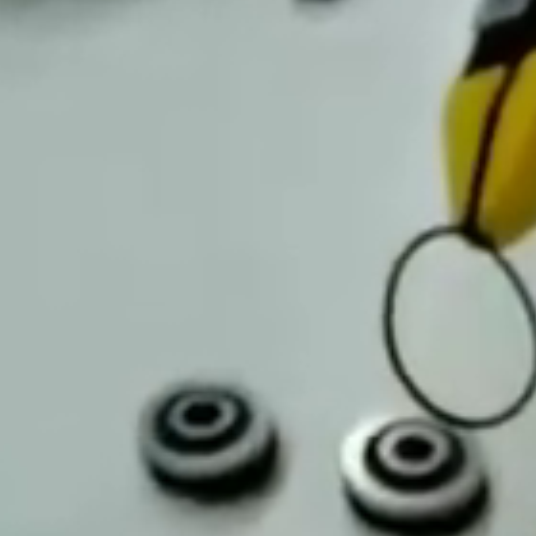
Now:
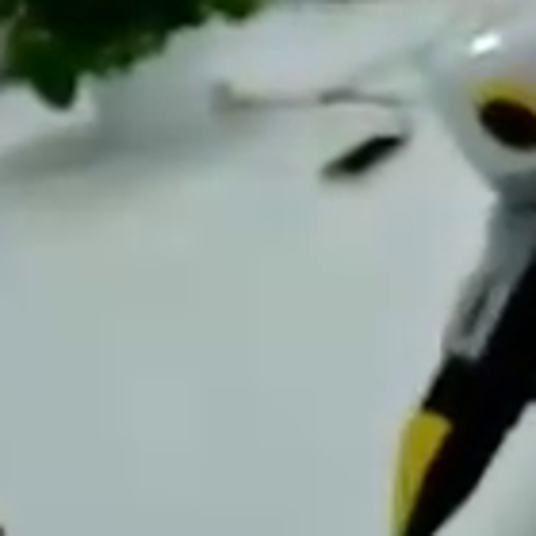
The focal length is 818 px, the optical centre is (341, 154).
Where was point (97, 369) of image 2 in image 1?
[65, 154]
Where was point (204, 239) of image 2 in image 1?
[174, 49]
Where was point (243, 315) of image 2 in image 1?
[209, 111]
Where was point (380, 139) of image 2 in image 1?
out of view
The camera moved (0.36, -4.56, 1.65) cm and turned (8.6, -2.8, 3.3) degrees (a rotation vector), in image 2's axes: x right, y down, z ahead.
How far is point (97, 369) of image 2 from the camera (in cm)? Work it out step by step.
Same point in image 1: (65, 154)
Lens distortion: too large to triangulate
Estimated depth ≈ 44.7 cm
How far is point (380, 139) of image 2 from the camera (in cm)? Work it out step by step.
Same point in image 1: out of view, so can't triangulate
Estimated depth ≈ 82.3 cm
